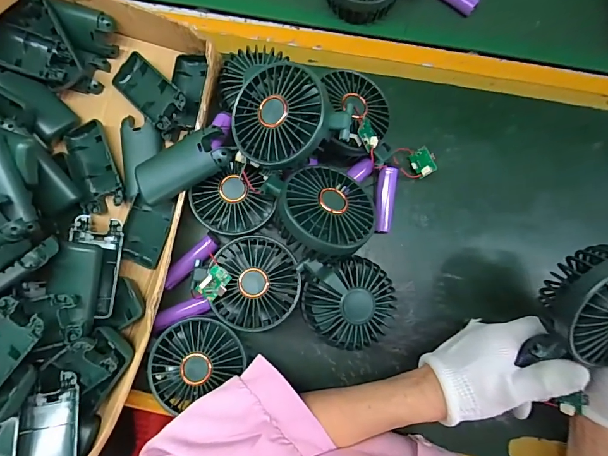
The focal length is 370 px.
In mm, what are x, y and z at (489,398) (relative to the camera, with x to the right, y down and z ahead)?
(140, 129, 283)

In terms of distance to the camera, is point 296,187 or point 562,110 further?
point 562,110

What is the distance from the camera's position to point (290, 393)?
314 millimetres

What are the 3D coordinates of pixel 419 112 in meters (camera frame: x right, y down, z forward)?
(0.128, -0.129, 0.409)

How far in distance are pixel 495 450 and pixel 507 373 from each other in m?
0.138

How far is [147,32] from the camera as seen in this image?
37.5cm

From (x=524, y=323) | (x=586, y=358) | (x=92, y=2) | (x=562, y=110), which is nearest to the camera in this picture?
(x=586, y=358)

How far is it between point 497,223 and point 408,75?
191mm

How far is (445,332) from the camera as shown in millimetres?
374

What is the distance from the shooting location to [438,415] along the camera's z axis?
29.2 cm

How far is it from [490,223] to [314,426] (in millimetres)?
273

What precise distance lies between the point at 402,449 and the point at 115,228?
33.1 cm

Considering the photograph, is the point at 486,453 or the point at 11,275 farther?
the point at 486,453

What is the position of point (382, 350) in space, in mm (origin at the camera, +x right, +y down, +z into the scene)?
(79, 122, 372)

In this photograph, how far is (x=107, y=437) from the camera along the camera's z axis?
319mm

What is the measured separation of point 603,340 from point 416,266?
15.4 centimetres

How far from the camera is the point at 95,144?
38.7 centimetres

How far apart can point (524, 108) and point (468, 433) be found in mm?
349

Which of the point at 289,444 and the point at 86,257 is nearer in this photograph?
the point at 289,444

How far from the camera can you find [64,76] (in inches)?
14.34

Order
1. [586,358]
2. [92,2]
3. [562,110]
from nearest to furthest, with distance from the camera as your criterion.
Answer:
[586,358]
[92,2]
[562,110]

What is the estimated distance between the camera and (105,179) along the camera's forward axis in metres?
0.383

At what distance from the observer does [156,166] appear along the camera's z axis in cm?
33.4
